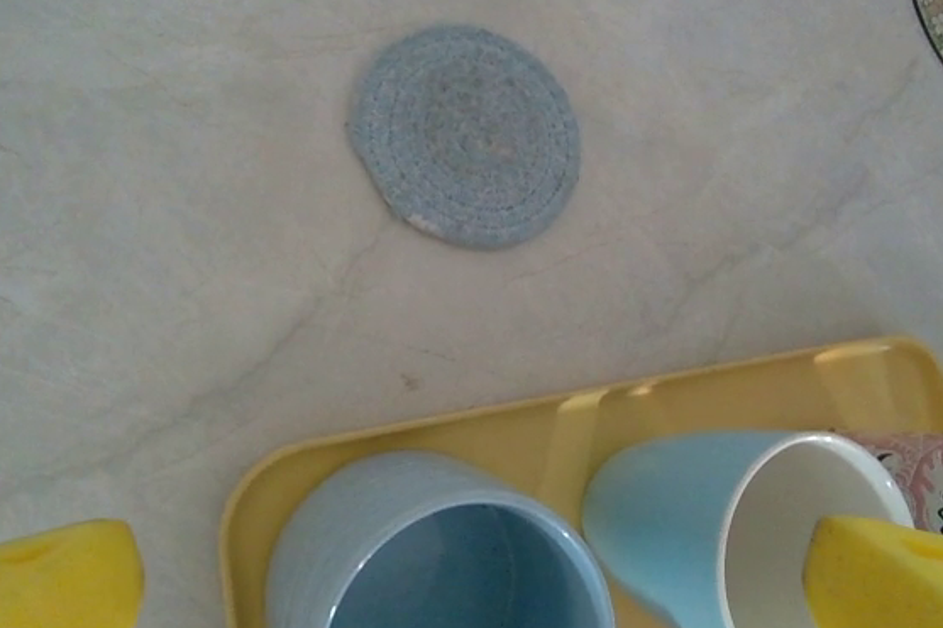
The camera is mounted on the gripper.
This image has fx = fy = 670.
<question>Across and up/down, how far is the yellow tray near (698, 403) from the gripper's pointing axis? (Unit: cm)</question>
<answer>Move the gripper 11 cm to the right and 11 cm down.</answer>
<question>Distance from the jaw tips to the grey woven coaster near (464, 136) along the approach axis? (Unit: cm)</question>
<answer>23 cm from the fingertips.</answer>
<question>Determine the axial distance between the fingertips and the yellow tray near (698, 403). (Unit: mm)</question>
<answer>199 mm in the pointing direction.</answer>
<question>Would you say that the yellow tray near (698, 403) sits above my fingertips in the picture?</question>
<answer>Yes.</answer>
